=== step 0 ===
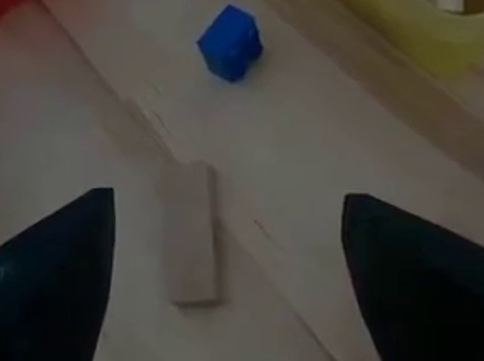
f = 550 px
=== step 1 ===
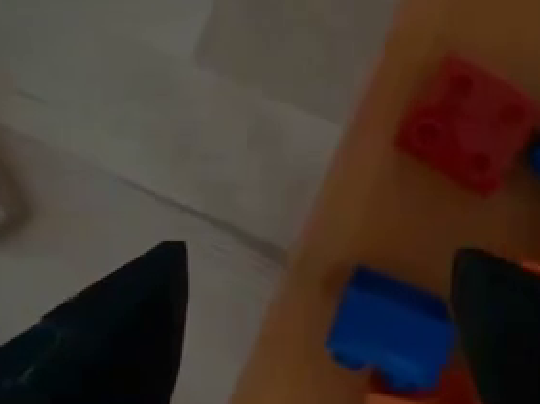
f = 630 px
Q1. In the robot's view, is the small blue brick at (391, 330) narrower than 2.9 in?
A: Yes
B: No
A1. A

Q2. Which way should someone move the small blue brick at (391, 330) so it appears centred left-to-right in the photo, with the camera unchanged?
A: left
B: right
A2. A

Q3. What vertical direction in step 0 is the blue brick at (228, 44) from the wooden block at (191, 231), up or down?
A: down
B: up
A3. B

